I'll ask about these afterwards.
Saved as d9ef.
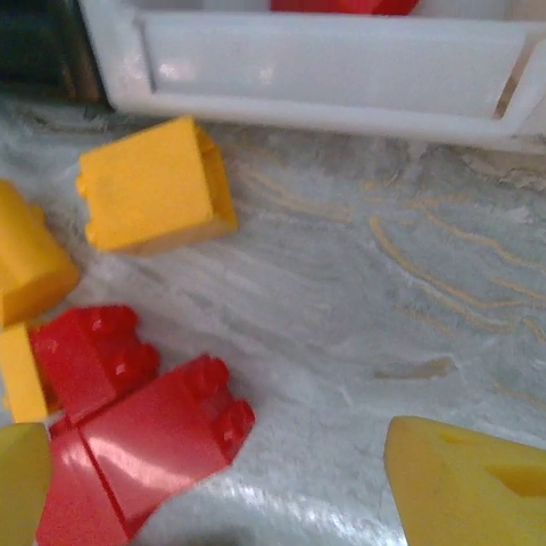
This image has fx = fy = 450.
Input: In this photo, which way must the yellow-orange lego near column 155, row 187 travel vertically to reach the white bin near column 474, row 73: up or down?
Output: up
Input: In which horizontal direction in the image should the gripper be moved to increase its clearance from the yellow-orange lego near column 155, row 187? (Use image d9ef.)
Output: right
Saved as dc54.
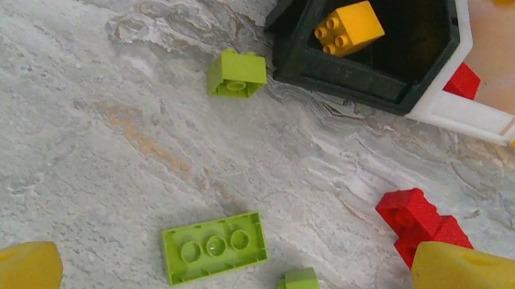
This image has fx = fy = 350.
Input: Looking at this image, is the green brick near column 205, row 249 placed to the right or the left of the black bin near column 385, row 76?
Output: left
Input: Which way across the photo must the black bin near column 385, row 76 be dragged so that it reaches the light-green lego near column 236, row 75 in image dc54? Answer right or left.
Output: left
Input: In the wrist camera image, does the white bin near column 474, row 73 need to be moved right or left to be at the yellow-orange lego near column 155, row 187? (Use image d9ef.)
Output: left
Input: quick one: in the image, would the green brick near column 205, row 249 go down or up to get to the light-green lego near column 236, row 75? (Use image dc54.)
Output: up
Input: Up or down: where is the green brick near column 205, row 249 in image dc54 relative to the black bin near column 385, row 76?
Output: down
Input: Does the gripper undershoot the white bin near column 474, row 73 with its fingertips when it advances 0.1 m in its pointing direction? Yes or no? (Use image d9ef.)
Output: no
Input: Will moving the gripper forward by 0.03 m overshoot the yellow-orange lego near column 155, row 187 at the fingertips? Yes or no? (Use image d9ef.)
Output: no
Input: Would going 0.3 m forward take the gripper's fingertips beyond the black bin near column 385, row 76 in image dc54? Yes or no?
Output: yes
